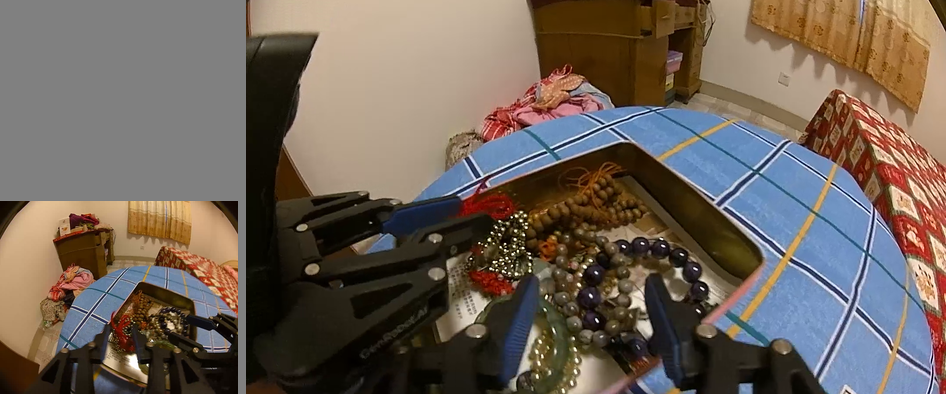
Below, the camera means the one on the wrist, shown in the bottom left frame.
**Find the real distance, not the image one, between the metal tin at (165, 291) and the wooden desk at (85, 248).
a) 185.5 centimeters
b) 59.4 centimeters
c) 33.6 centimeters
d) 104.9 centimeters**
d

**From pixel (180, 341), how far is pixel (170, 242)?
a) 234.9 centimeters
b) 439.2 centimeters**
a

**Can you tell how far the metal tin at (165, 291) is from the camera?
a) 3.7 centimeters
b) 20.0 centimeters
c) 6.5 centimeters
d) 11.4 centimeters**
b

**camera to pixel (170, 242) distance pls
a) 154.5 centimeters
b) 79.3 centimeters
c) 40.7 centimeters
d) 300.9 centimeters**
a

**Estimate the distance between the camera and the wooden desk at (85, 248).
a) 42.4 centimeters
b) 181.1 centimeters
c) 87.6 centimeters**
c

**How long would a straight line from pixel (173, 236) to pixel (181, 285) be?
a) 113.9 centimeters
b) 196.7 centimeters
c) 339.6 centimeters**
b

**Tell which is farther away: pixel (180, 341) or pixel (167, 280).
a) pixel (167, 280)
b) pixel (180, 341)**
a

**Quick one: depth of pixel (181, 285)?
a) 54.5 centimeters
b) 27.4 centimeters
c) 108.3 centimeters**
b

